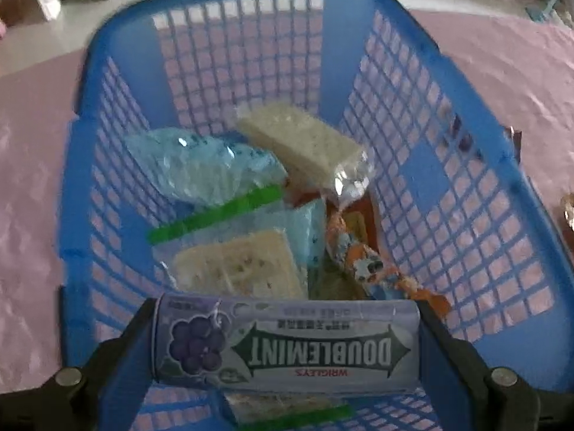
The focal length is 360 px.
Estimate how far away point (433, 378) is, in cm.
8.4
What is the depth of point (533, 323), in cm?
11.3
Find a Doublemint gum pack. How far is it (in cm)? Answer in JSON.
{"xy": [320, 350], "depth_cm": 9.6}
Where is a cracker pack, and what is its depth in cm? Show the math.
Pixel: (302, 140)
Edge pixels: (237, 109), (367, 190)
Apparent size = √((367 - 237)² + (190 - 109)²) = 153 px
Actual size ≈ 10.5 cm
Distance from the camera = focal length · actual size / apparent size = 360 · 10.5 / 153 = 24.7 cm
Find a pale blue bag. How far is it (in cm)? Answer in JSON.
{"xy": [202, 169], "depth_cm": 18.2}
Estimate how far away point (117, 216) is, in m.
0.145
